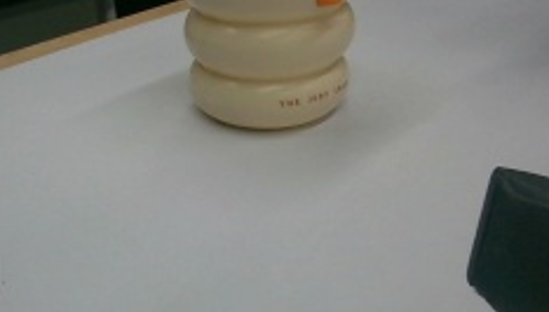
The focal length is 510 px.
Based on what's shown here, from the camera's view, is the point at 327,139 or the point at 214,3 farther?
the point at 327,139

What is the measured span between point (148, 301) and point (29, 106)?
226 mm

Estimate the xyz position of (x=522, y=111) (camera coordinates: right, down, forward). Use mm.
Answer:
(149, -26, 343)

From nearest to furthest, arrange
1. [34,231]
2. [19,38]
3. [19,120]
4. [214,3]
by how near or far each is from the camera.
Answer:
[34,231]
[214,3]
[19,120]
[19,38]

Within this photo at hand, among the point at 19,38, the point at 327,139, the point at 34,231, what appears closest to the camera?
the point at 34,231

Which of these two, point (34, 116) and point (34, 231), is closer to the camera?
point (34, 231)

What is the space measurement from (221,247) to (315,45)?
0.427 ft

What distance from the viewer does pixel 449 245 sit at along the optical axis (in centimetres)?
23.1

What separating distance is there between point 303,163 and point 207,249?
87 millimetres

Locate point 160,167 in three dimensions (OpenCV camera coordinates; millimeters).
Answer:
(-64, 7, 282)

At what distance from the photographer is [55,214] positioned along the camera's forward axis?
0.797 feet

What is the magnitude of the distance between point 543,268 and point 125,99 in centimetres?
32.3

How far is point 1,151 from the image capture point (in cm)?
29.8

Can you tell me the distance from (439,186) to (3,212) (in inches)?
8.81

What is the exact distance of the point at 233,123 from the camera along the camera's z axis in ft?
1.03

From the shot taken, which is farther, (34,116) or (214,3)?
(34,116)

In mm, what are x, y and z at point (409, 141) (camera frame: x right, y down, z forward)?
(75, -7, 309)

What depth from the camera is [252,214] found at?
246 mm

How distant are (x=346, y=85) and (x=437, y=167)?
7.9cm

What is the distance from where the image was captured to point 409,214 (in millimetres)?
249

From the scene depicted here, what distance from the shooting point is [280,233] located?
0.23 m

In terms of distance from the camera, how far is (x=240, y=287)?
0.671 feet

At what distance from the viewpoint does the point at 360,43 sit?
1.489 feet
